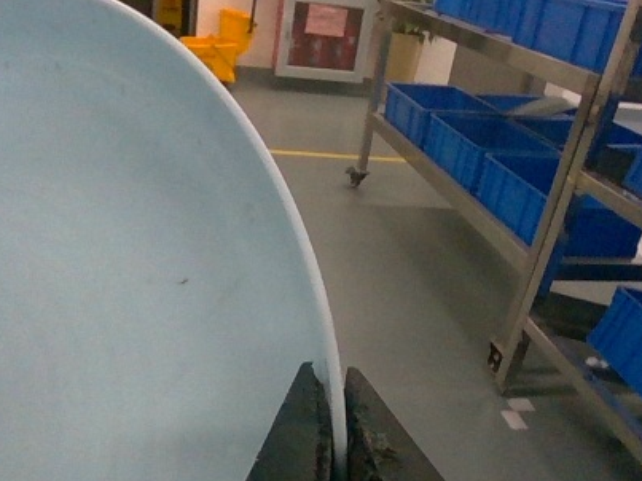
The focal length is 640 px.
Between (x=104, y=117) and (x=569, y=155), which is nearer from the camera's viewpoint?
(x=104, y=117)

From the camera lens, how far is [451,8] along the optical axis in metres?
2.72

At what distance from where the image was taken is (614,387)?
1.65 m

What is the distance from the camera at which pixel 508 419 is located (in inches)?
71.01

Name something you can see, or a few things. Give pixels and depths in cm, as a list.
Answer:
- blue tray (510,190): 199.4 cm

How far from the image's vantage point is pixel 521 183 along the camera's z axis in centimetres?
193.9

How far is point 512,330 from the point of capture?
1.83 m

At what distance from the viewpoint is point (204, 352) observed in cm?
11.4

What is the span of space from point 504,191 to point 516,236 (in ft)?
0.54

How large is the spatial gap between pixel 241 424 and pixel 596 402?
157.3 centimetres

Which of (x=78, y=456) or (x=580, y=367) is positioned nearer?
(x=78, y=456)

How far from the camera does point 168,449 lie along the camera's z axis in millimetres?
113

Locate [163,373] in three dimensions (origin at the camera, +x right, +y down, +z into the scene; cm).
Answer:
(-2.9, 2.5, 11.6)

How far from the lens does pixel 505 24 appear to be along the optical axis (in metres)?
2.27

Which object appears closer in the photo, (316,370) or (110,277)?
(316,370)

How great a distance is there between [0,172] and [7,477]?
2.51 inches

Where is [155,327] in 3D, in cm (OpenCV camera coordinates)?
(-3.1, 1.6, 11.8)
